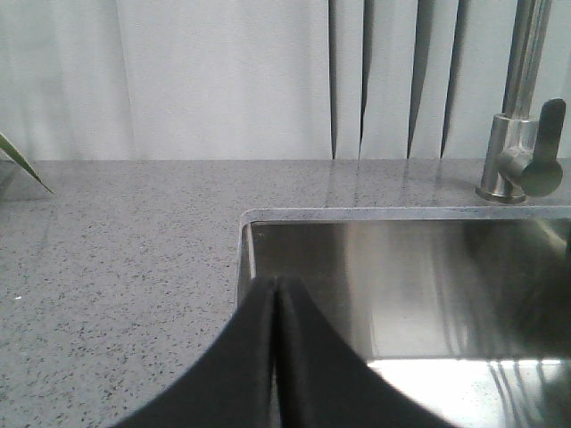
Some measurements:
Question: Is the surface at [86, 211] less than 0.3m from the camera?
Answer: no

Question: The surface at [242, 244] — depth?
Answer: 39.8cm

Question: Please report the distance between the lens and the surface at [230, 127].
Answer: 60.2cm

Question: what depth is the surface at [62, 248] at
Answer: 38.9cm

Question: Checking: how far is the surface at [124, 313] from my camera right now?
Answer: 30.5cm

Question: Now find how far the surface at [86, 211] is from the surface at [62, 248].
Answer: 8.0cm

